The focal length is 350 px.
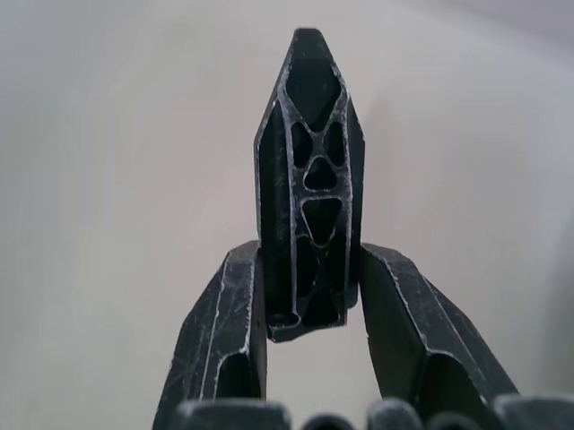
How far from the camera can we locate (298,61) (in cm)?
8.0

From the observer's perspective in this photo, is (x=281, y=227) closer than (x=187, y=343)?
No

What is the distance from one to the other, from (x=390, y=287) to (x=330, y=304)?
2.1 cm

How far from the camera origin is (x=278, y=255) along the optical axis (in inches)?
3.32

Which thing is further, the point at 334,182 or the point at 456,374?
the point at 334,182

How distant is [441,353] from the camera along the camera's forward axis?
0.192 feet

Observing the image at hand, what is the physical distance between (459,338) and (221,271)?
47mm

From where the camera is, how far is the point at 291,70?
0.080 meters

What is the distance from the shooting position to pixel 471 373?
0.057 m

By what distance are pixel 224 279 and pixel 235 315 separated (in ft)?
0.035

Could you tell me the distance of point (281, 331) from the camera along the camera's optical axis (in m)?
0.086

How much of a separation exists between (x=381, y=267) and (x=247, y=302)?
30 millimetres

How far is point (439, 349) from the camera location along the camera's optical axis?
0.059 m

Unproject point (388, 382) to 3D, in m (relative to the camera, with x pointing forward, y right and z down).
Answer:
(0.071, 0.020, 0.035)

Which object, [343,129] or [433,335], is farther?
[343,129]

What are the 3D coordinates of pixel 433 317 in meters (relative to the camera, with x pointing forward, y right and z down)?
(0.064, 0.026, 0.020)

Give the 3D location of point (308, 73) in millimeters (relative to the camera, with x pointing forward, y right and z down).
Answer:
(81, 4, -31)

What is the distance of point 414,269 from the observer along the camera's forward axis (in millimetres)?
75

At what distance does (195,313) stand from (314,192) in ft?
0.120

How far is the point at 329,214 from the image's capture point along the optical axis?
0.273 ft
